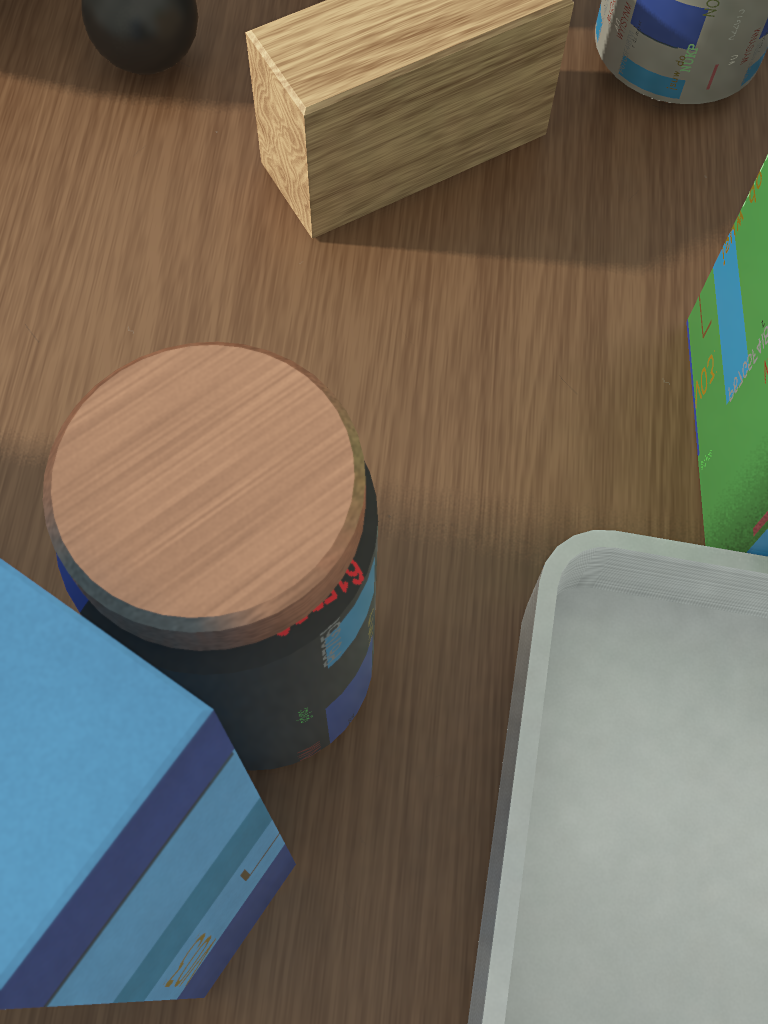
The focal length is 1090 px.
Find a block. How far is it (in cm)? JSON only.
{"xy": [398, 95], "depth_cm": 32.8}
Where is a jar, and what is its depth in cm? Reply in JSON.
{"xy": [225, 538], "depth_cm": 19.1}
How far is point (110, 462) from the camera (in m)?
0.196
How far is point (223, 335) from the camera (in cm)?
35.1
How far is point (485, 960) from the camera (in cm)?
25.5
